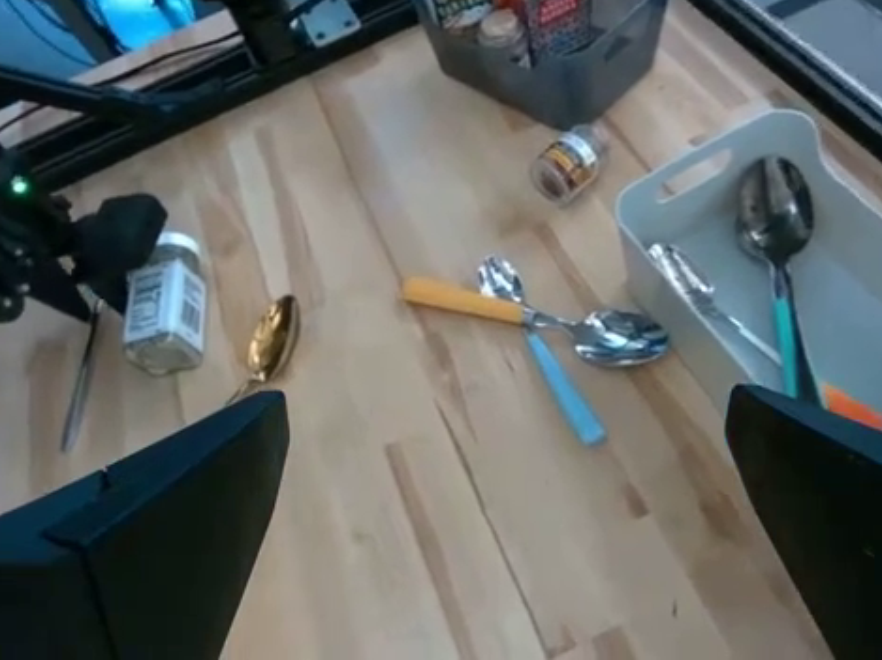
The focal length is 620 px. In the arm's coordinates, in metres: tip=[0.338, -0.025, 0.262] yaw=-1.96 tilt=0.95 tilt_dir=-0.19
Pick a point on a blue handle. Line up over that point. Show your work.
Blue handle: at (578, 414)
Spot straight below the gripper: (615, 608)
Gap right in the picture ~ -0.009 m
Gap up in the picture ~ 0.108 m
Picture right, in the arm's axes = (cos(yaw), sin(yaw)) = (cos(-1.96), sin(-1.96)) = (-0.379, -0.925)
Picture up, in the arm's axes = (-sin(yaw), cos(yaw)) = (0.925, -0.379)
Move = gap right * picture right + gap up * picture up = -0.009 * (-0.379, -0.925) + 0.108 * (0.925, -0.379) = (0.103, -0.033) m
Goal = tip + move = (0.338, -0.025) + (0.103, -0.033) = (0.441, -0.058) m
Length of the move = sqrt(0.103**2 + (-0.033)**2) = 0.108 m
Already lined up (within 0.02 m)? 0.108 >= 0.02, so no
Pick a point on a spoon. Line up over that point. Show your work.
Spoon: at (499, 281)
Spot straight below the gripper: (615, 608)
Gap right in the picture ~ -0.053 m
Gap up in the picture ~ 0.211 m
Picture right, in the arm's axes = (cos(yaw), sin(yaw)) = (cos(-1.96), sin(-1.96)) = (-0.379, -0.925)
Picture up, in the arm's axes = (-sin(yaw), cos(yaw)) = (0.925, -0.379)
Move = gap right * picture right + gap up * picture up = -0.053 * (-0.379, -0.925) + 0.211 * (0.925, -0.379) = (0.215, -0.031) m
Goal = tip + move = (0.338, -0.025) + (0.215, -0.031) = (0.553, -0.056) m
Length of the move = sqrt(0.215**2 + (-0.031)**2) = 0.217 m
Already lined up (within 0.02 m)? 0.217 >= 0.02, so no
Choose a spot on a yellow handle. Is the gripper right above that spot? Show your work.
Yellow handle: at (427, 292)
Spot straight below the gripper: (615, 608)
Gap right in the picture ~ -0.106 m
Gap up in the picture ~ 0.209 m
Picture right, in the arm's axes = (cos(yaw), sin(yaw)) = (cos(-1.96), sin(-1.96)) = (-0.379, -0.925)
Picture up, in the arm's axes = (-sin(yaw), cos(yaw)) = (0.925, -0.379)
Move = gap right * picture right + gap up * picture up = -0.106 * (-0.379, -0.925) + 0.209 * (0.925, -0.379) = (0.233, 0.019) m
Goal = tip + move = (0.338, -0.025) + (0.233, 0.019) = (0.571, -0.006) m
Length of the move = sqrt(0.233**2 + 0.019**2) = 0.234 m
Lined up (within 0.02 m)? 0.234 >= 0.02, so no
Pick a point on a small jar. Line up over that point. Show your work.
Small jar: at (164, 305)
Spot straight below the gripper: (615, 608)
Gap right in the picture ~ -0.298 m
Gap up in the picture ~ 0.204 m
Picture right, in the arm's axes = (cos(yaw), sin(yaw)) = (cos(-1.96), sin(-1.96)) = (-0.379, -0.925)
Picture up, in the arm's axes = (-sin(yaw), cos(yaw)) = (0.925, -0.379)
Move = gap right * picture right + gap up * picture up = -0.298 * (-0.379, -0.925) + 0.204 * (0.925, -0.379) = (0.302, 0.198) m
Goal = tip + move = (0.338, -0.025) + (0.302, 0.198) = (0.640, 0.173) m
Length of the move = sqrt(0.302**2 + 0.198**2) = 0.361 m
Already lined up (within 0.02 m)? 0.361 >= 0.02, so no
